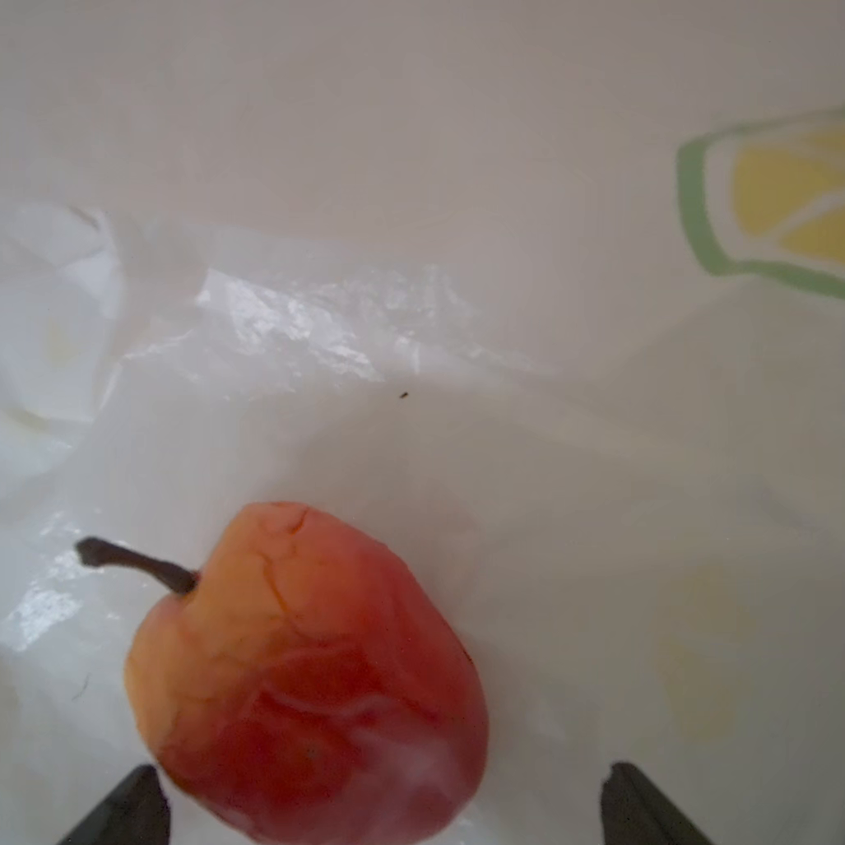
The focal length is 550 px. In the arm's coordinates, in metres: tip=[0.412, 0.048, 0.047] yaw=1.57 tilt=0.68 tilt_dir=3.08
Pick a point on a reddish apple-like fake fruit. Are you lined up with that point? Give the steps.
Reddish apple-like fake fruit: at (304, 684)
Going straight down, the gripper lands at: (378, 794)
Error right in the picture ≈ -0.012 m
Error up in the picture ≈ 0.018 m
Picture right, in the arm's axes = (cos(yaw), sin(yaw)) = (cos(1.57), sin(1.57)) = (0.001, 1.000)
Picture up, in the arm's axes = (-sin(yaw), cos(yaw)) = (-1.000, 0.001)
Move = error right × picture right + error up × picture up = -0.012 × (0.001, 1.000) + 0.018 × (-1.000, 0.001) = (-0.018, -0.012) m
New position = tip + move = (0.412, 0.048) + (-0.018, -0.012) = (0.394, 0.036) m
Length of the move = √((-0.018)² + (-0.012)²) = 0.022 m
Lined up (within 0.02 m)? 0.022 ≥ 0.02, so no
